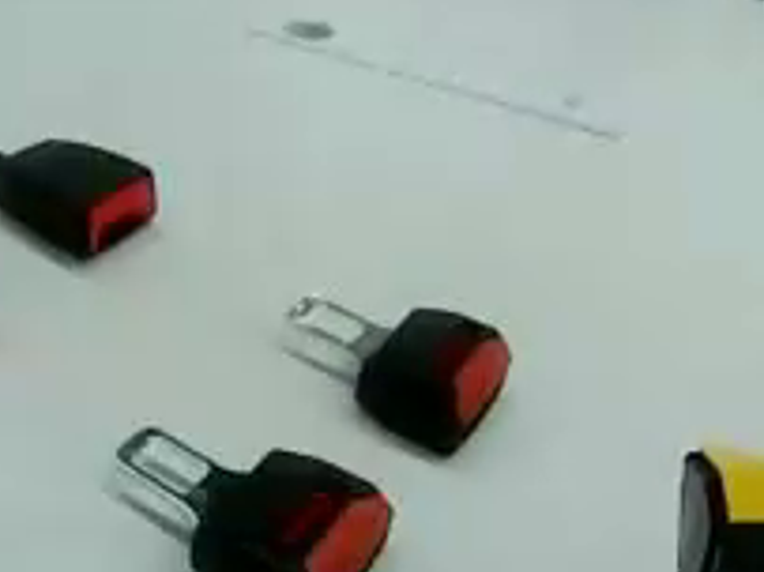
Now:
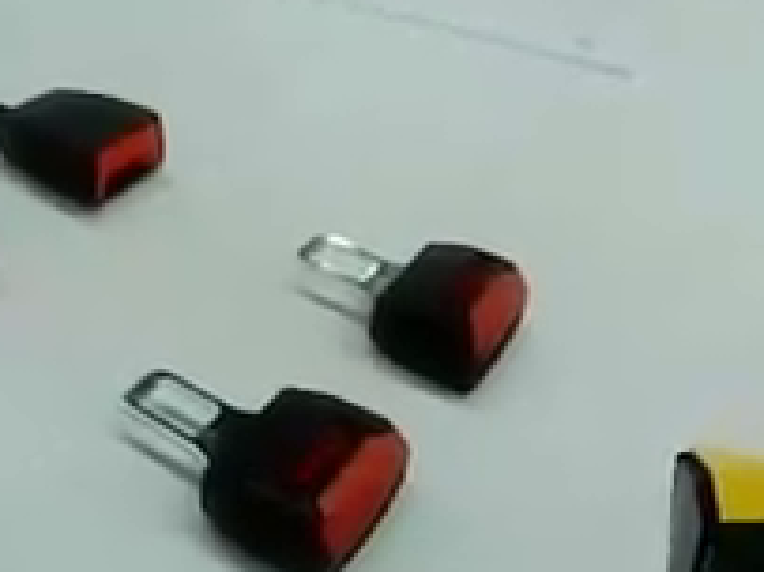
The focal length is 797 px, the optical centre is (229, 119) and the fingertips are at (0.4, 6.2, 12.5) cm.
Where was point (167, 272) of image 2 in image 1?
[159, 329]
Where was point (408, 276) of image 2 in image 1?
[394, 340]
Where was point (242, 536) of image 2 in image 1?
out of view
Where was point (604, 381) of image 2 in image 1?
[584, 442]
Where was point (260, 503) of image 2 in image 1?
[248, 562]
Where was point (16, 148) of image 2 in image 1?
[11, 197]
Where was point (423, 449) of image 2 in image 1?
[406, 512]
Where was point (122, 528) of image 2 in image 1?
out of view
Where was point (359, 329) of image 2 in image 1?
[346, 391]
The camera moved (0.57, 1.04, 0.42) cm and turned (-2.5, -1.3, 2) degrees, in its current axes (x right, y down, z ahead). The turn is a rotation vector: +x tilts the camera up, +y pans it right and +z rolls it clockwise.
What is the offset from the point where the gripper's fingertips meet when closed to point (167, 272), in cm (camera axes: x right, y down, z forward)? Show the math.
Match in image 1: (159, 329)
Lens distortion: too large to triangulate
Depth by eye ≈ 31.6 cm
Right of the camera = (x − centre x) × depth / focal length = (167 − 229) × 31.6 / 797 = -2.5 cm
Down from the camera = (y − centre y) × depth / focal length = (272 − 119) × 31.6 / 797 = 6.1 cm
From the fingertips = (right, down, depth) − fingertips = (-2.5, 6.1, 31.6) − (0.4, 6.2, 12.5) = (-2.9, -0.1, 19.1) cm
Between the fingers? no
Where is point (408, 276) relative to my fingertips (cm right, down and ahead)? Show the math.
Match in image 1: (394, 340)
Lens distortion: too large to triangulate
Depth by eye ≈ 27.6 cm
Right of the camera ≈ 6.4 cm
Down from the camera ≈ 5.6 cm
From the fingertips = (right, down, depth) − fingertips = (6.4, 5.6, 27.6) − (0.4, 6.2, 12.5) = (6.0, -0.6, 15.1) cm
Between the fingers? no
